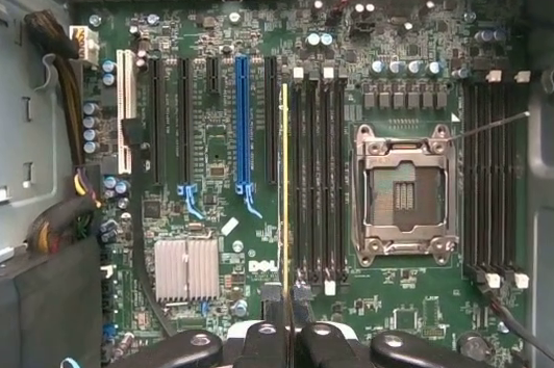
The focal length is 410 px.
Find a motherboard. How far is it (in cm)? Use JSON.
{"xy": [315, 169], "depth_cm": 29.4}
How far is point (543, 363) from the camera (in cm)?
28.8
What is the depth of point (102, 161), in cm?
29.4
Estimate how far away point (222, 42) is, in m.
0.29
